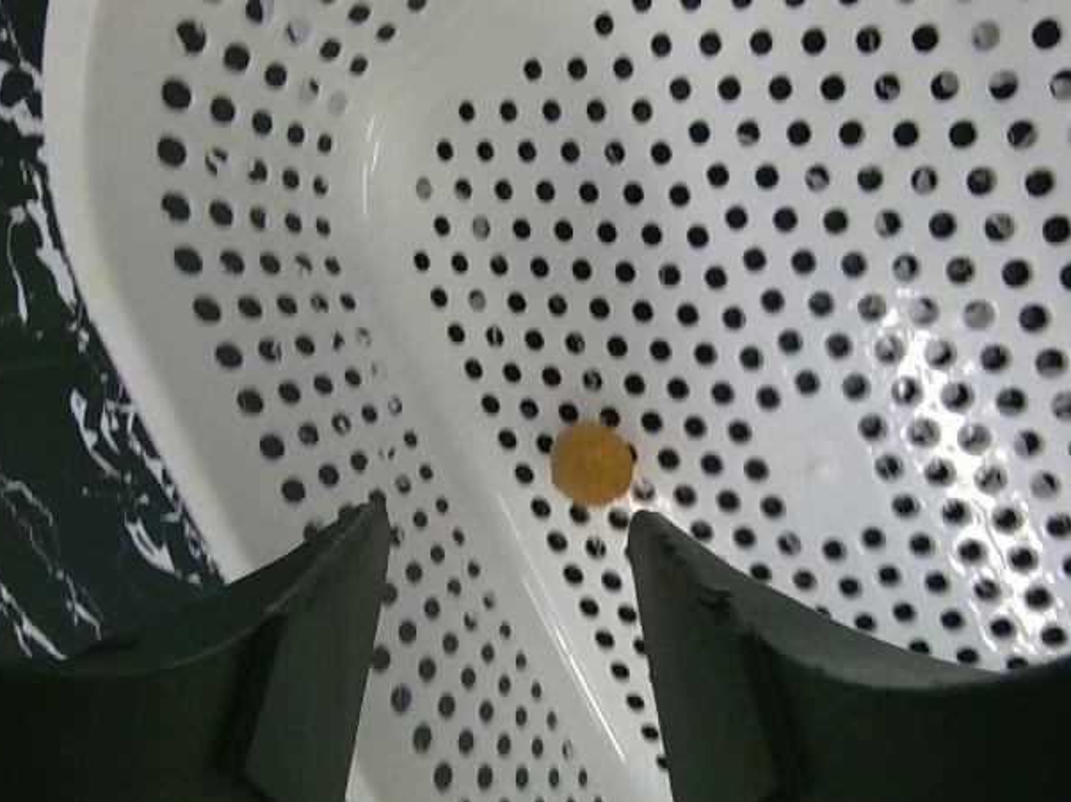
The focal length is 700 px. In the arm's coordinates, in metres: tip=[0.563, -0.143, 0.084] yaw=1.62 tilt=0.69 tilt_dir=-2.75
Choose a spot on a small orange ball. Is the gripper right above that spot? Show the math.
Small orange ball: pixel (591, 459)
Where the gripper would land: (554, 469)
Gap right in the picture ≈ 0.010 m
Gap up in the picture ≈ 0.005 m
Picture right, in the arm's axes = (cos(yaw), sin(yaw)) = (cos(1.62), sin(1.62)) = (-0.049, 0.999)
Picture up, in the arm's axes = (-sin(yaw), cos(yaw)) = (-0.999, -0.049)
Move = gap right × picture right + gap up × picture up = 0.010 × (-0.049, 0.999) + 0.005 × (-0.999, -0.049) = (-0.005, 0.010) m
New position = tip + move = (0.563, -0.143) + (-0.005, 0.010) = (0.558, -0.133) m
Length of the move = √((-0.005)² + 0.010²) = 0.011 m
Lined up (within 0.02 m)? 0.011 < 0.02, so yes
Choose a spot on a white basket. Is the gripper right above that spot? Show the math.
White basket: pixel (216, 267)
Where the gripper would land: (554, 469)
Gap right in the picture ≈ -0.075 m
Gap up in the picture ≈ 0.054 m
Picture right, in the arm's axes = (cos(yaw), sin(yaw)) = (cos(1.62), sin(1.62)) = (-0.049, 0.999)
Picture up, in the arm's axes = (-sin(yaw), cos(yaw)) = (-0.999, -0.049)
Move = gap right × picture right + gap up × picture up = -0.075 × (-0.049, 0.999) + 0.054 × (-0.999, -0.049) = (-0.050, -0.078) m
New position = tip + move = (0.563, -0.143) + (-0.050, -0.078) = (0.513, -0.221) m
Length of the move = √((-0.050)² + (-0.078)²) = 0.093 m
Lined up (within 0.02 m)? 0.093 ≥ 0.02, so no
